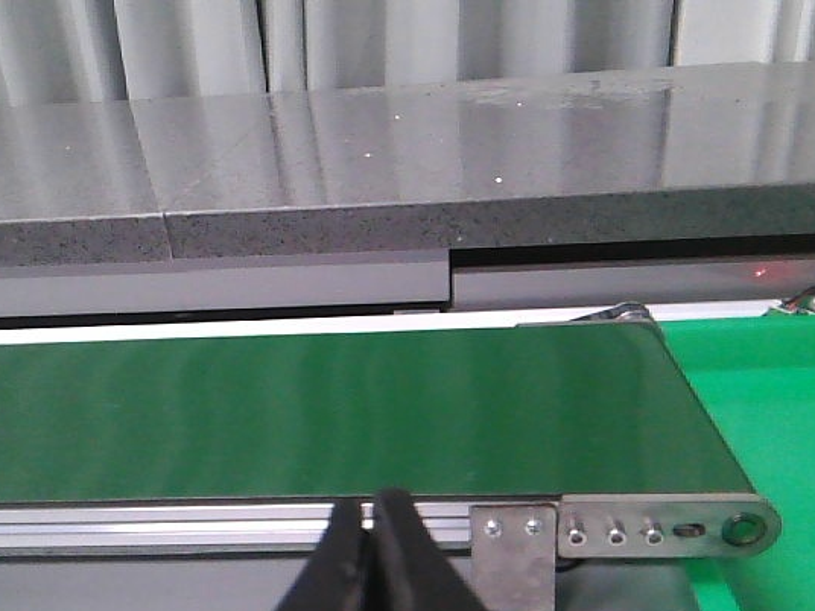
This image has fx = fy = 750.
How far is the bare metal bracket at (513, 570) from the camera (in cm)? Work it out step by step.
Real size ≈ 3.3 cm
Opposite edges: (472, 570), (555, 570)
Apparent size = 555 - 472 = 83 px
Depth = focal length * real size / apparent size = 750 * 3.3 / 83 = 29.8 cm
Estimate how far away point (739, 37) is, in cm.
105.5
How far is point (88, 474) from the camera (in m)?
0.328
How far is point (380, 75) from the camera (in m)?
1.153
